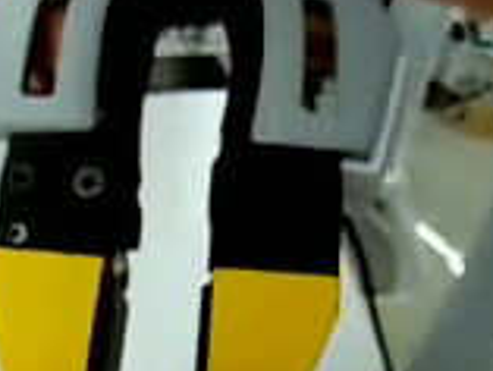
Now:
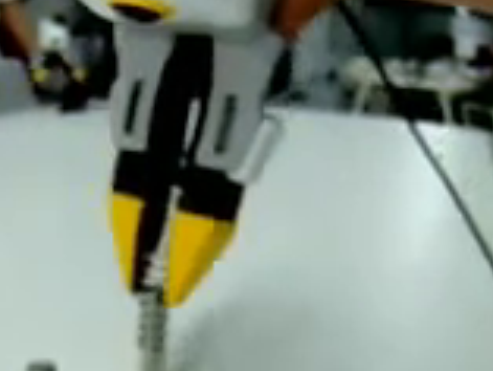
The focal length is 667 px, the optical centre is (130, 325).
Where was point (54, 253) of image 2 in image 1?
out of view
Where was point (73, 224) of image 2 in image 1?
out of view
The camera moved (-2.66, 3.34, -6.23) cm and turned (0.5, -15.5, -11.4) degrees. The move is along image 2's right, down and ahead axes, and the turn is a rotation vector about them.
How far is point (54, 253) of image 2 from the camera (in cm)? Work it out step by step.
Same point in image 1: out of view, so can't triangulate
Depth ≈ 56.0 cm
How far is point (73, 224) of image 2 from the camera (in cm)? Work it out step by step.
Same point in image 1: out of view, so can't triangulate
Depth ≈ 63.8 cm
